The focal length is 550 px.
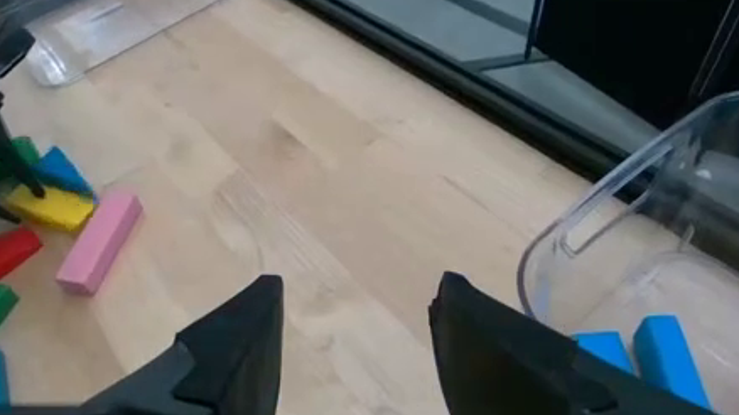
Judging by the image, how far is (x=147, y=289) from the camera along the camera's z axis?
1.115 ft

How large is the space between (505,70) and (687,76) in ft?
1.696

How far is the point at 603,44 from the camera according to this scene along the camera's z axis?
58.83 inches

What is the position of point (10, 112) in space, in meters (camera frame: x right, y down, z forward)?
(-0.331, -0.088, 0.470)

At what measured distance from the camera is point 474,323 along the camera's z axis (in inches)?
3.39

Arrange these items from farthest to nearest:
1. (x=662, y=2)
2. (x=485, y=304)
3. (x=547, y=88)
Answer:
(x=547, y=88) → (x=662, y=2) → (x=485, y=304)

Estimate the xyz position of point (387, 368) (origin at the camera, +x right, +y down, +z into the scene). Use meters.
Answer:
(0.009, 0.087, 0.299)

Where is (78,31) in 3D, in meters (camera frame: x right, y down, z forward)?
(-0.306, -0.185, 0.542)

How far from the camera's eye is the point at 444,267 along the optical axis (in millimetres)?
336

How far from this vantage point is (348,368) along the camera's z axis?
30.0 centimetres

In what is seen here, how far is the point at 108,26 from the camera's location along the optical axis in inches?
21.43

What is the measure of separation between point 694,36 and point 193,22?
46.20 inches

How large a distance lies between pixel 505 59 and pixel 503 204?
1505 millimetres

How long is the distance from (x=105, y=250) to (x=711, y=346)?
1.162 feet

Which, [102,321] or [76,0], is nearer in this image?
[102,321]

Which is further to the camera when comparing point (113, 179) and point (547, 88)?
point (547, 88)

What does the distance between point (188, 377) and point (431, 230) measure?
298 millimetres

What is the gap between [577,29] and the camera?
5.056 ft

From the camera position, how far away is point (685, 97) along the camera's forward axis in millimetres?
1368

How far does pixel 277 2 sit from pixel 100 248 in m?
0.317

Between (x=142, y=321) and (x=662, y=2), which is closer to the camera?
(x=142, y=321)

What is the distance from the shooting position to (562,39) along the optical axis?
1.602 metres

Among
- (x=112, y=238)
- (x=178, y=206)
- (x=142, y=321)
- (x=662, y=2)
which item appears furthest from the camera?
(x=662, y=2)
